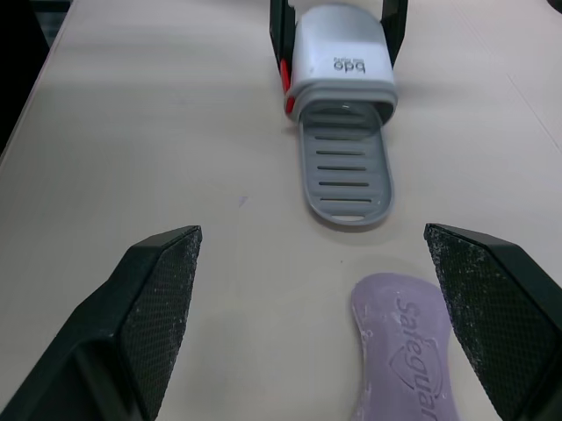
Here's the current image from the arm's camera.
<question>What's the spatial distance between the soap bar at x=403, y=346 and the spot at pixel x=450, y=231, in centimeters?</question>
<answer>About 8.3 centimeters apart.</answer>
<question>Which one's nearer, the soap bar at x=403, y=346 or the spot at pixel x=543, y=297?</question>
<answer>The nearer one is the spot at pixel x=543, y=297.</answer>
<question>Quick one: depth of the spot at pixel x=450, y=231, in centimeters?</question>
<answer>About 9.1 centimeters from the camera.</answer>
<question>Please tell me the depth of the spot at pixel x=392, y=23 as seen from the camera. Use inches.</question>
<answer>It's about 9.0 inches away.</answer>
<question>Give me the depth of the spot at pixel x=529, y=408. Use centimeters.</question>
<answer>Estimated at 6.3 centimeters.</answer>
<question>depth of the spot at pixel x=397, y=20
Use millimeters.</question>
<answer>Somewhere near 226 millimeters.</answer>
